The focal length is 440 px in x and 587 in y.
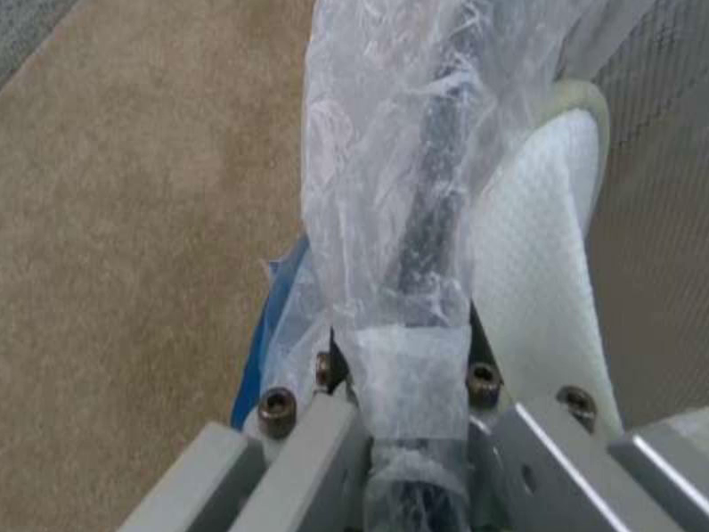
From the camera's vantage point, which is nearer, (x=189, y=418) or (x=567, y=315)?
(x=567, y=315)

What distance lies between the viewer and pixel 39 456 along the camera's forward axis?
1.057 feet

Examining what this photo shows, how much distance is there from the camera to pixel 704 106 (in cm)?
17.4

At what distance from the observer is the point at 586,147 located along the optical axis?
0.156 m

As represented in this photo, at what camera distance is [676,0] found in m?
0.158

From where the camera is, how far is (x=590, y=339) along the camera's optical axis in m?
0.152

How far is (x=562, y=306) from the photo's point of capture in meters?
0.152

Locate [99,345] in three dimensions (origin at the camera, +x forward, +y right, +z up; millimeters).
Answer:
(362, -212, -50)

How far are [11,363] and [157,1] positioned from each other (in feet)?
1.212

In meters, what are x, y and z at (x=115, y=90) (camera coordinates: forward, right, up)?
(0.481, -0.262, 0.145)

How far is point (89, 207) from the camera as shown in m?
0.416

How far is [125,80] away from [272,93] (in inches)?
6.41

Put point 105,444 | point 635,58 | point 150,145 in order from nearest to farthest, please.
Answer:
point 635,58, point 105,444, point 150,145

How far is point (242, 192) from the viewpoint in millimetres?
443

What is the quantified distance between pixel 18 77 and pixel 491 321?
1.793 ft

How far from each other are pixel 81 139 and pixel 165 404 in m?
0.243

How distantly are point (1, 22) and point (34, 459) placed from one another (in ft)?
1.340

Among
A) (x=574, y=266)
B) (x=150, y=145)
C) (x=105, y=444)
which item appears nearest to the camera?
(x=574, y=266)

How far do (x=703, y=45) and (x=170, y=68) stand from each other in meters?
0.495

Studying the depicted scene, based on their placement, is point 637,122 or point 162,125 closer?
point 637,122

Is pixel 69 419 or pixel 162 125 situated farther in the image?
pixel 162 125

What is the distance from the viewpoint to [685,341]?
0.680 feet

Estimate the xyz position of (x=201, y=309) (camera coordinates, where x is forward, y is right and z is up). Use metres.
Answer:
(0.385, -0.134, -0.029)
